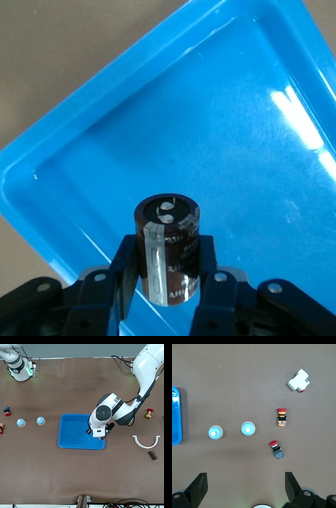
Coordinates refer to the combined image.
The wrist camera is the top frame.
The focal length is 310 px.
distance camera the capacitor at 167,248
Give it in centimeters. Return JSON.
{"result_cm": 13.0}
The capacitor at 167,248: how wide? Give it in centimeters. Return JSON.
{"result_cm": 2.7}
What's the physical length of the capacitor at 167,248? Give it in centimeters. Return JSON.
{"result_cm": 5.0}
